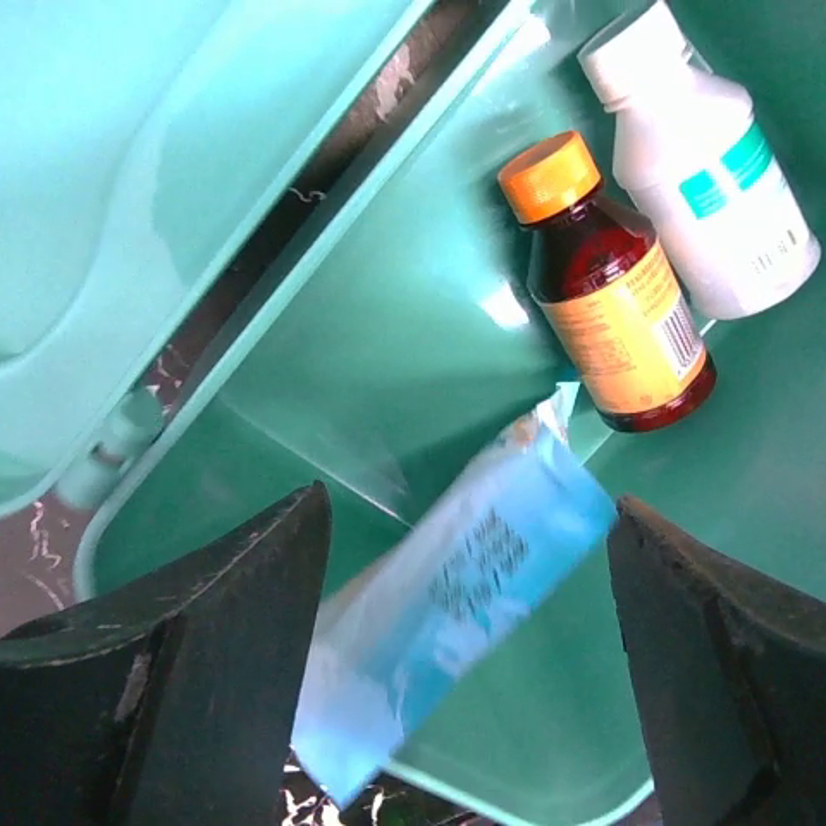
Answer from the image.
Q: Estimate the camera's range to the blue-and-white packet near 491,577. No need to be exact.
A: 16 cm.
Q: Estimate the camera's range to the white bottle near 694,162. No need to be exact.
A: 20 cm.
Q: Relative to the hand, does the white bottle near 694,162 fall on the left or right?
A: Right.
